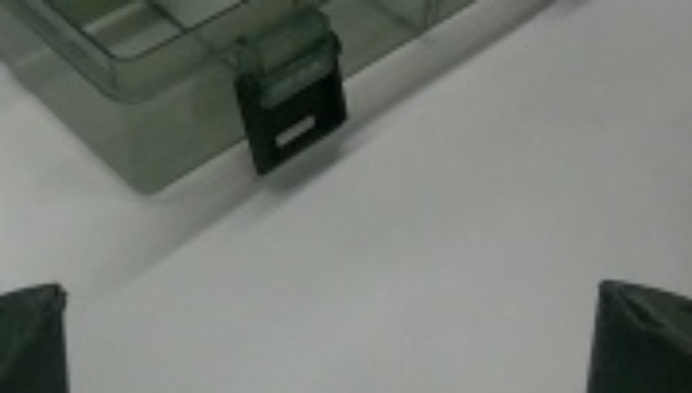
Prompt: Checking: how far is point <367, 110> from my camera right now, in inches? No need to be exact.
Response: 9

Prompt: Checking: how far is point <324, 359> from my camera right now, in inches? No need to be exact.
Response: 7

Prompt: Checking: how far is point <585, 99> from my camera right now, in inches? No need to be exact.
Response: 9

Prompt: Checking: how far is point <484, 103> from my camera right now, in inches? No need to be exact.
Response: 9

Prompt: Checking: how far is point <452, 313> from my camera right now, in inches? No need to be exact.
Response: 7

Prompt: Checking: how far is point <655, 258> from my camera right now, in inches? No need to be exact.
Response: 8

